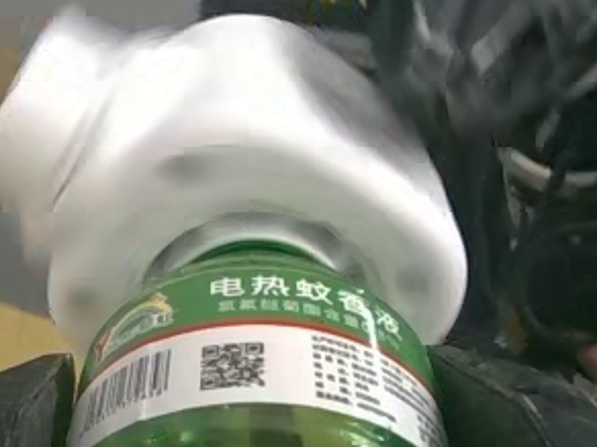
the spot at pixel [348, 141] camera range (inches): 4.3
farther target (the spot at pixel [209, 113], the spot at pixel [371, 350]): spot at pixel [209, 113]
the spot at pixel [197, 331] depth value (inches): 3.1
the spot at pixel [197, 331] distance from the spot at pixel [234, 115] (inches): 1.3
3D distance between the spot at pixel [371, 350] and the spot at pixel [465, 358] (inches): 0.5
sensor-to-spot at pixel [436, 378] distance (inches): 3.5
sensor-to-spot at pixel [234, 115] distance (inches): 4.0
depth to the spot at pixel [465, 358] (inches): 3.5
